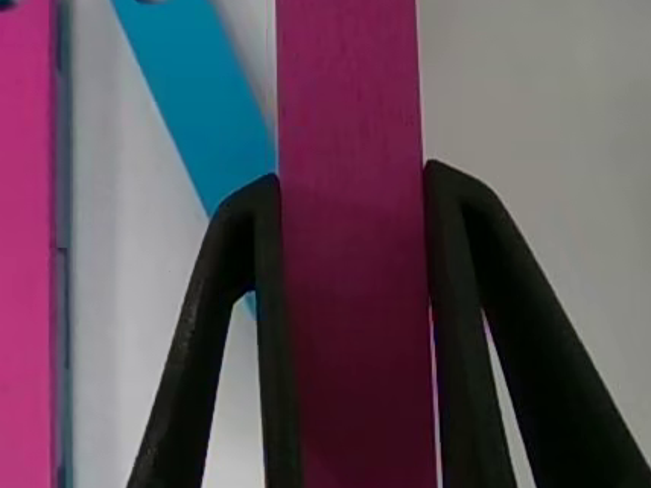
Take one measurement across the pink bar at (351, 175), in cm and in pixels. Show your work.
Actual size ≈ 1.8 cm
Edge pixels: (279, 179), (422, 172)
Apparent size = √((422 − 279)² + (179 − 172)²) = 143 px
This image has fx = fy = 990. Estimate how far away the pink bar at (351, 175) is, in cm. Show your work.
Depth = focal length × actual size ÷ apparent size = 990 × 1.8 ÷ 143 = 12.5 cm
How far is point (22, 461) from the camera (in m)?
0.191
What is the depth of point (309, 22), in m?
0.131
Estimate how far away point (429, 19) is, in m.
0.195
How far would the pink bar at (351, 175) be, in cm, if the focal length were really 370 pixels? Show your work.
Depth = focal length × actual size ÷ apparent size = 370 × 1.8 ÷ 143 = 4.7 cm
